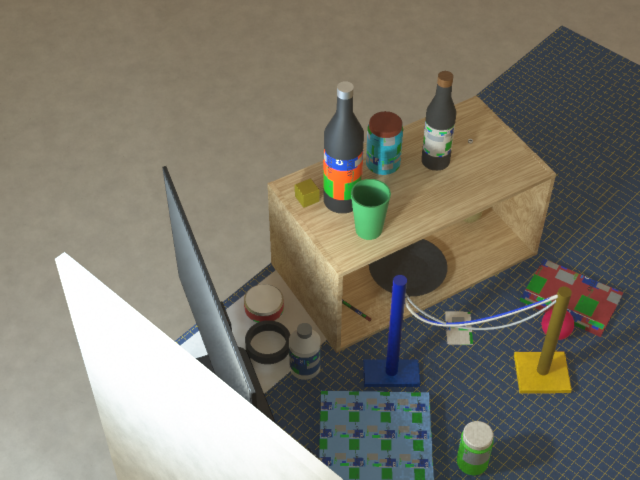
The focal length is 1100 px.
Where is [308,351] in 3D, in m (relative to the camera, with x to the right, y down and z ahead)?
(-0.023, 0.221, 2.171)

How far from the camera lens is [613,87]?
2828 millimetres

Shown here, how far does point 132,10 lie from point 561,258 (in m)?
2.534

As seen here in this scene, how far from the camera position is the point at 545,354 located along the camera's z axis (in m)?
2.181

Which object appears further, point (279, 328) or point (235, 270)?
point (235, 270)

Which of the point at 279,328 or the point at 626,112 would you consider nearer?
the point at 279,328

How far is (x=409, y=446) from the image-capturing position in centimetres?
209.5

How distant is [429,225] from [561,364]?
0.406 meters

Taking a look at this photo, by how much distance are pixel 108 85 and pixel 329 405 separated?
2307 mm

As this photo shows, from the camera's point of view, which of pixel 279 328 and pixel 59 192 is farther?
pixel 59 192

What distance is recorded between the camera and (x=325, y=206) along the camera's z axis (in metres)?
2.204

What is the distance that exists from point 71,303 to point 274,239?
0.540 meters

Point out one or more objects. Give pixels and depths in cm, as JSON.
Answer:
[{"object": "card", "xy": [458, 333], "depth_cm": 231.9}, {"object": "can", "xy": [263, 303], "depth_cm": 232.4}]

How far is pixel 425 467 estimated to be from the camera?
206.6cm

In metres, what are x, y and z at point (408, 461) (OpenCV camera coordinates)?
(0.167, 0.419, 2.074)

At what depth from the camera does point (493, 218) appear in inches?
99.17

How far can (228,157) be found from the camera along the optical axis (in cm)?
386.9

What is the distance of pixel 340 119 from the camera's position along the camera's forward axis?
2028 mm
